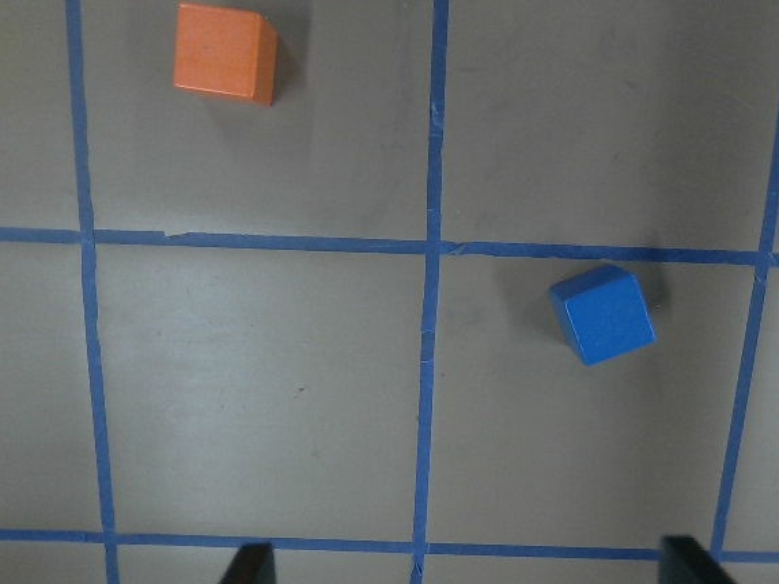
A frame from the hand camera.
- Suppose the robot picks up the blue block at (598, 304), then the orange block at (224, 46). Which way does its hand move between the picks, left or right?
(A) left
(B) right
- (A)
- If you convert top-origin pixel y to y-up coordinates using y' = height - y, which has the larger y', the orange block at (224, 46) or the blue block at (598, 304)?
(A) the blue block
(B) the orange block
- (B)
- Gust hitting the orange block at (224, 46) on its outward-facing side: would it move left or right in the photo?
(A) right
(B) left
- (A)
